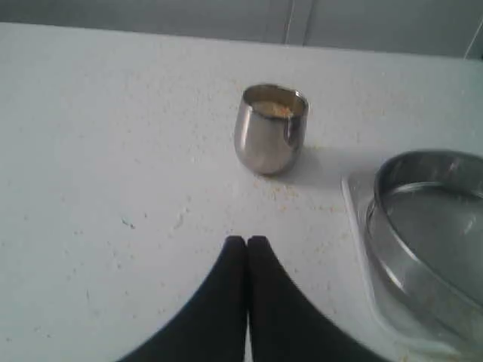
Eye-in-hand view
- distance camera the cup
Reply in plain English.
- Maybe 35.2 centimeters.
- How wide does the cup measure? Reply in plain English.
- Close to 7.2 centimeters.
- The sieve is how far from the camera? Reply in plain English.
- It's roughly 34.6 centimeters from the lens.
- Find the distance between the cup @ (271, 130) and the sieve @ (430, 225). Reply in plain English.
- They're about 17.1 centimeters apart.
